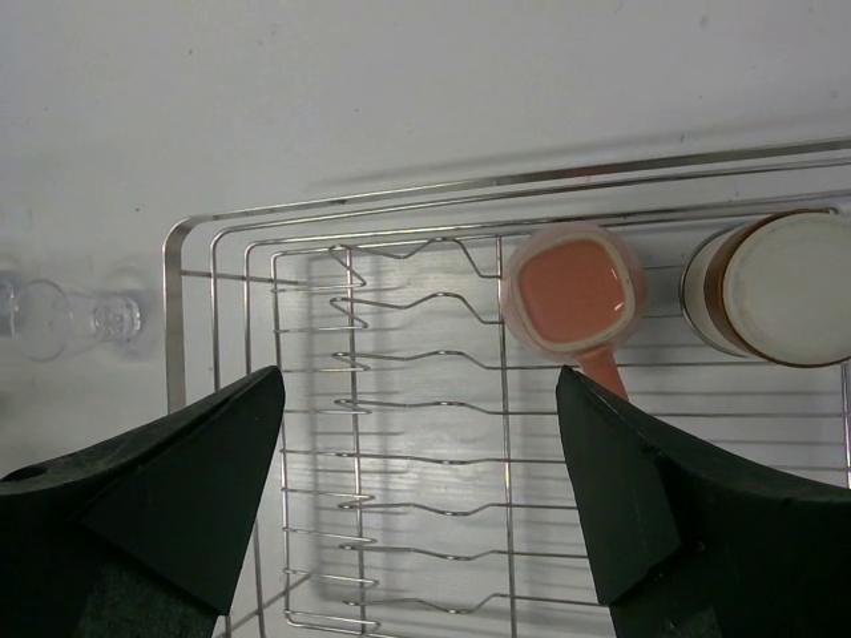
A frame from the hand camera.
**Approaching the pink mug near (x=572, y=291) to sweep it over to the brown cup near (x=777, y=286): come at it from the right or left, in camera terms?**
Left.

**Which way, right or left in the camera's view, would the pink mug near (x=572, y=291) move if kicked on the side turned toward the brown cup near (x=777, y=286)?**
Left.

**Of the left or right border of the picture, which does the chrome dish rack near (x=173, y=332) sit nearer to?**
Left.

